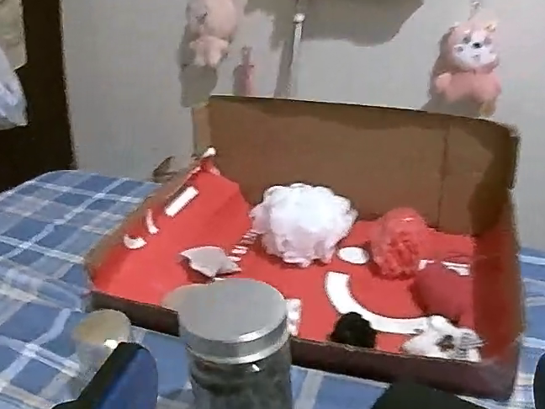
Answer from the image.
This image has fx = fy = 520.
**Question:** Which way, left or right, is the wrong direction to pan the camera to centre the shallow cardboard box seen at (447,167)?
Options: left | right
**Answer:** left

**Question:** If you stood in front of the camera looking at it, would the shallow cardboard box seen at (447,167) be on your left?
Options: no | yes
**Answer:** yes

